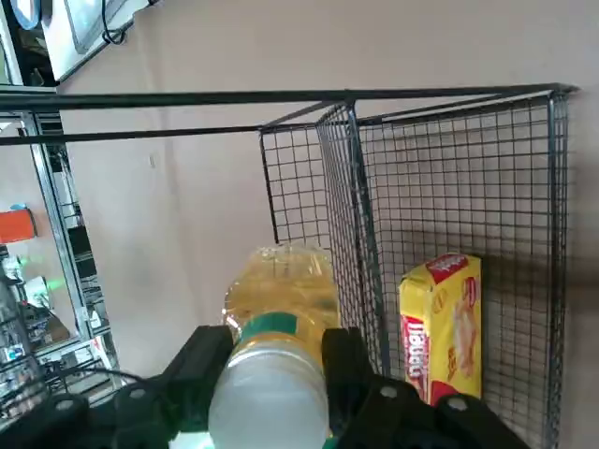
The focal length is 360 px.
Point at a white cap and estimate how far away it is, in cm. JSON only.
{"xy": [269, 404], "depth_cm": 10.6}
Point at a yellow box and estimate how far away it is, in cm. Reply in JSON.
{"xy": [440, 292], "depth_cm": 30.4}
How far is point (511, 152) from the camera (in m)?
0.318
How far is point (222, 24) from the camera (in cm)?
55.2
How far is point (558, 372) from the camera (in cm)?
31.8
